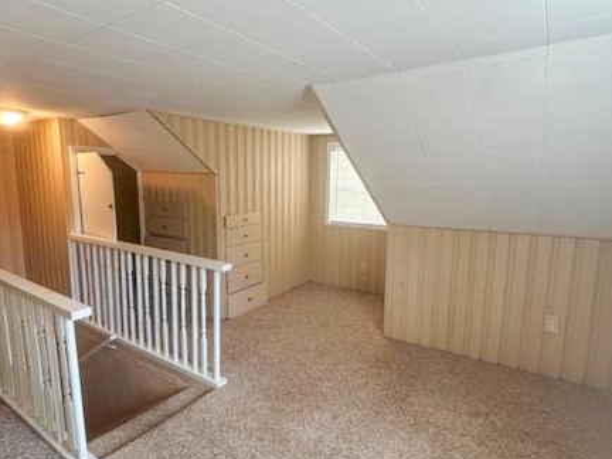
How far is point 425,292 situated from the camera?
3.40m

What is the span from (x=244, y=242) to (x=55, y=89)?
7.30ft

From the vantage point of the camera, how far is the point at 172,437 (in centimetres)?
212

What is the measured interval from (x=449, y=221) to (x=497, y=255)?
454 millimetres

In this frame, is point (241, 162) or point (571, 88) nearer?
point (571, 88)

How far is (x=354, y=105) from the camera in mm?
2253

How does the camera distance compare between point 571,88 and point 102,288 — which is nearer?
point 571,88

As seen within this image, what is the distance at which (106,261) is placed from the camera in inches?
134

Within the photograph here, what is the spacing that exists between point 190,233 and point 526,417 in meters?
3.26

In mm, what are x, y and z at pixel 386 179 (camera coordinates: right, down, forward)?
(591, -378, 2863)

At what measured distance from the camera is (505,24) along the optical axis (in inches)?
55.2

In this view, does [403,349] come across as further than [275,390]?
Yes

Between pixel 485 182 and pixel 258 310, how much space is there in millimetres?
2657

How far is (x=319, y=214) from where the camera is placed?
513cm

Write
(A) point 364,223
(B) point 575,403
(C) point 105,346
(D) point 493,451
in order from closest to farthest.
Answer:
1. (D) point 493,451
2. (B) point 575,403
3. (C) point 105,346
4. (A) point 364,223

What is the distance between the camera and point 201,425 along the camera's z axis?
7.33 ft

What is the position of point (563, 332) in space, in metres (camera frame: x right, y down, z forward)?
(1.91, 0.77, 2.92)

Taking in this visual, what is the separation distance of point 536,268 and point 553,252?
0.16 meters

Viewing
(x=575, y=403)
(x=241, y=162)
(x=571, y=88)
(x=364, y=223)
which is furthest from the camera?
(x=364, y=223)

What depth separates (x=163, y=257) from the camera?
2848 millimetres

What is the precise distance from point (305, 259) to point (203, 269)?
2694 millimetres

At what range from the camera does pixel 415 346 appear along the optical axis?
342 centimetres

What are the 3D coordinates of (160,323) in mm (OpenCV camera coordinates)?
(-1197, 770, 3077)
